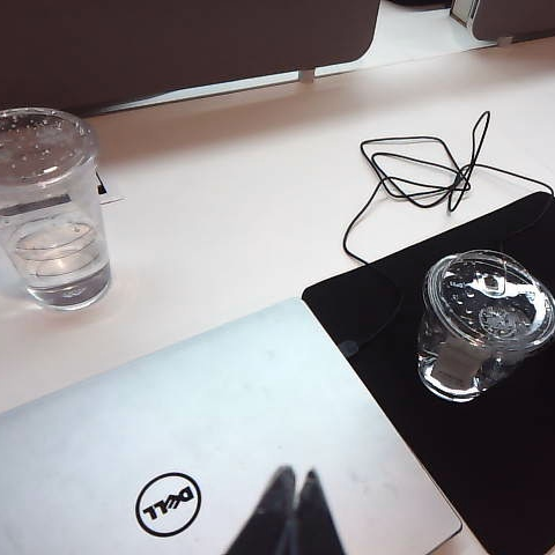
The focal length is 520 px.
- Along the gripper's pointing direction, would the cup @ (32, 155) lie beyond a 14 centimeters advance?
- yes
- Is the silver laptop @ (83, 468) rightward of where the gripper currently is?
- no
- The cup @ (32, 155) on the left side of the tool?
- yes
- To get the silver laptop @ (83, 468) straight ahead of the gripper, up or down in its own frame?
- down
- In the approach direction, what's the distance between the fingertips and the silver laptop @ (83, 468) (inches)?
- about 7.0 inches
